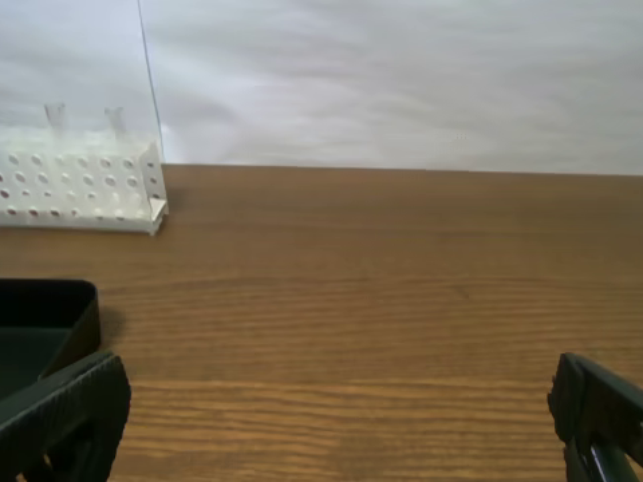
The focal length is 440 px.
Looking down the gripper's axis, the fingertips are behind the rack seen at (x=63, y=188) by 30.8 cm.
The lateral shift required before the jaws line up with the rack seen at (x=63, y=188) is 29.7 cm to the left.
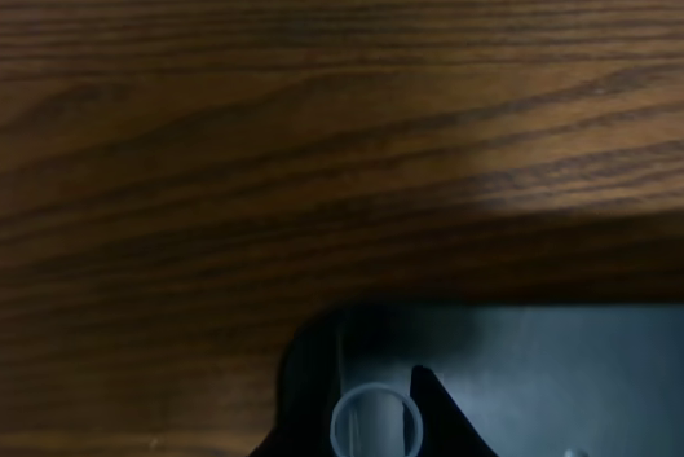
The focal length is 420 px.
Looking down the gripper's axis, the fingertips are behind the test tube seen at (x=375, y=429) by 2.2 cm.
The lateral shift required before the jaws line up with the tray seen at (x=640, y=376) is 8.9 cm to the right.
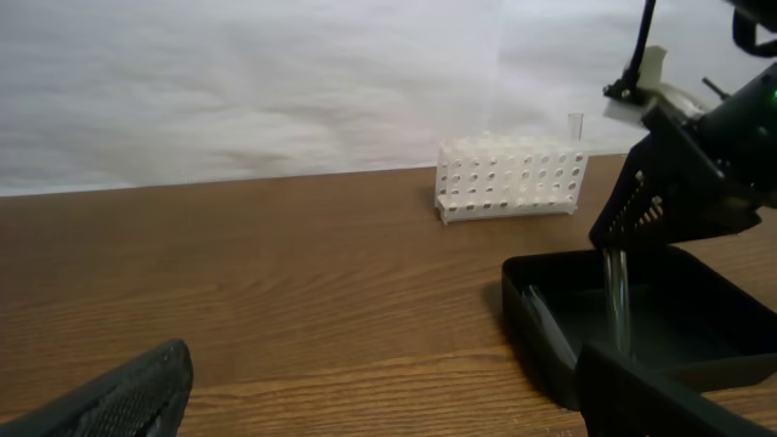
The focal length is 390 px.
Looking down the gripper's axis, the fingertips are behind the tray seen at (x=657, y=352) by 16.9 cm.
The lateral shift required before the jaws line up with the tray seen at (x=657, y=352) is 21.8 cm to the right.
